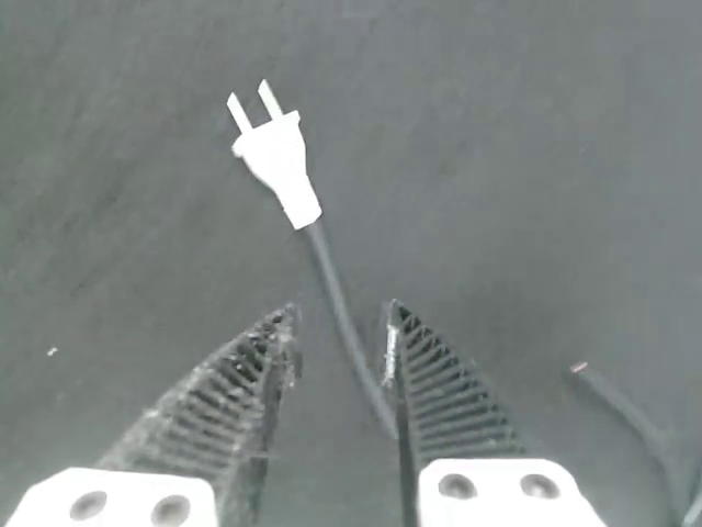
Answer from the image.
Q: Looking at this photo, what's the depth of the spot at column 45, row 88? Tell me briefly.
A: Depth: 176 millimeters.
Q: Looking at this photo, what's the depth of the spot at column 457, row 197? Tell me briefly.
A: Depth: 218 millimeters.
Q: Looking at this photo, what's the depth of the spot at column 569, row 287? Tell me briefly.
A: Depth: 236 millimeters.
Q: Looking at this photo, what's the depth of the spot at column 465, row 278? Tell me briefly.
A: Depth: 222 millimeters.
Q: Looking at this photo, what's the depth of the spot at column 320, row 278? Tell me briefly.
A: Depth: 205 millimeters.
